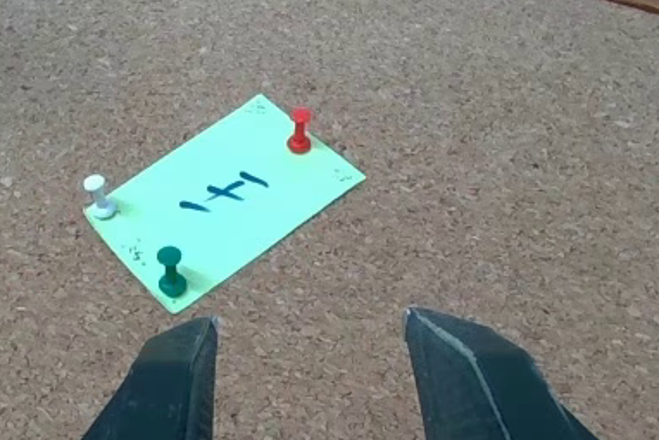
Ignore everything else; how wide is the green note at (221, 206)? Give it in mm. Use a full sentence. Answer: For the green note at (221, 206), the width is 64 mm.
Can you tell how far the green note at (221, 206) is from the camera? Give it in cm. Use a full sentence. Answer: From the viewpoint of this photo, the green note at (221, 206) is 20.6 cm away.
